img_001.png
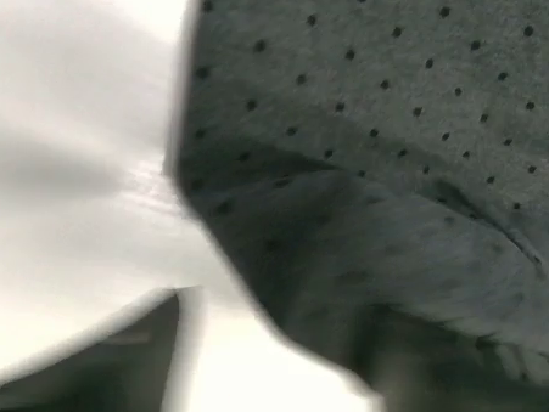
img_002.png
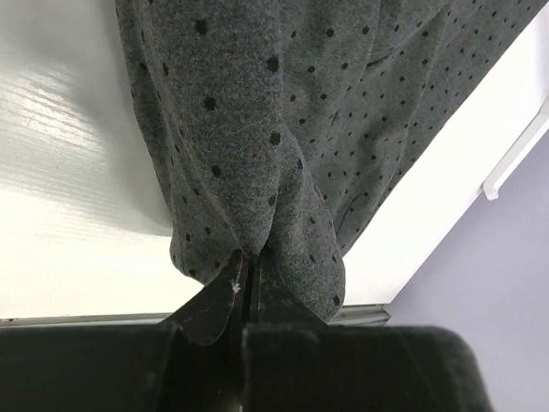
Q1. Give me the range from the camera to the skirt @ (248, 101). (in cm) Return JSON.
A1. {"result_cm": 10.5}

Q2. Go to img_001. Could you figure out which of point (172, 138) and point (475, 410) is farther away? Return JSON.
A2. {"result": "point (172, 138)"}

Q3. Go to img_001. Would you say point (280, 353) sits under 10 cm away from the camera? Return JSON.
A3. {"result": false}

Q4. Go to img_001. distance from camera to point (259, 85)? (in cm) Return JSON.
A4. {"result_cm": 18.0}

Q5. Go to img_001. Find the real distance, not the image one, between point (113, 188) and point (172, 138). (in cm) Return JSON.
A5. {"result_cm": 2.9}

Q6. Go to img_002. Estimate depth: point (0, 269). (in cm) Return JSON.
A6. {"result_cm": 20.7}

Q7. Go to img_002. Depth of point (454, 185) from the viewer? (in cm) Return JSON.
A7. {"result_cm": 58.4}

